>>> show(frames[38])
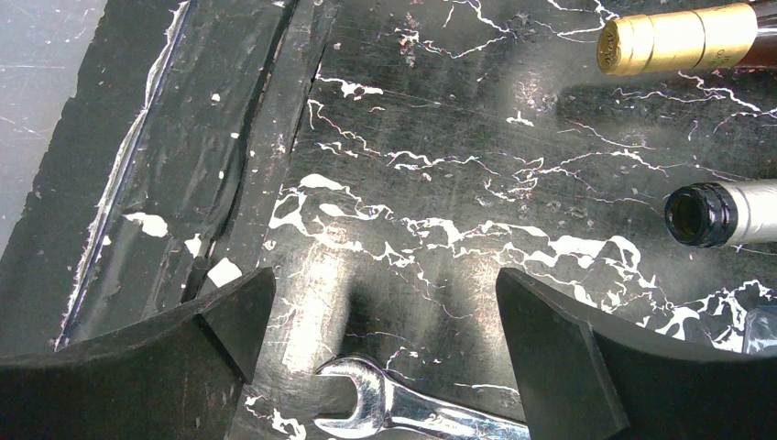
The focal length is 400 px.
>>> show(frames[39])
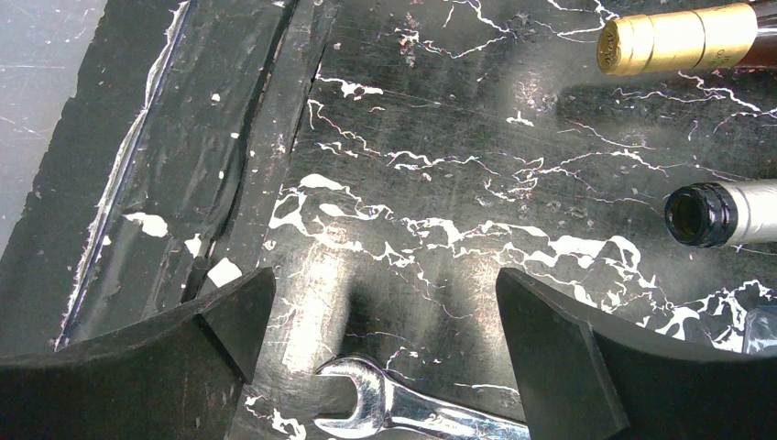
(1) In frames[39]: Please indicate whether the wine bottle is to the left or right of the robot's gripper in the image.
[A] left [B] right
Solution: B
